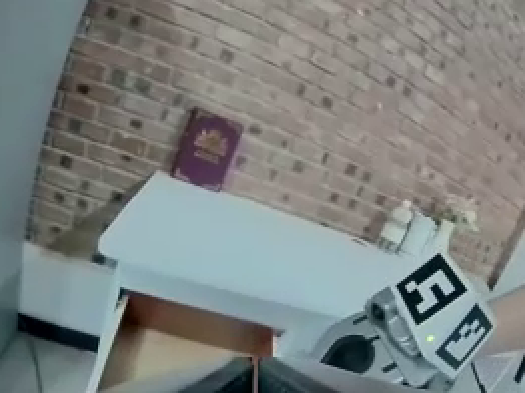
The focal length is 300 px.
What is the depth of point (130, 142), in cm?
87.5
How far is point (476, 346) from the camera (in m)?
0.214
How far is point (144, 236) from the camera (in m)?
0.438
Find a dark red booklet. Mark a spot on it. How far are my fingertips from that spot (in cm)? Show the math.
Where the fingertips would meet: pixel (268, 351), depth ≈ 11.0 cm
Dark red booklet: pixel (206, 148), depth ≈ 87.7 cm
Ahead = object depth - fingertip depth = 87.7 - 11.0 = 76.7 cm
Right of the fingertips ≈ -12.9 cm
Down from the fingertips ≈ -24.4 cm
Total distance = sqrt(ahead^2 + right^2 + down^2) = sqrt(76.7^2 + (-12.9)^2 + (-24.4)^2) = 81.5 cm
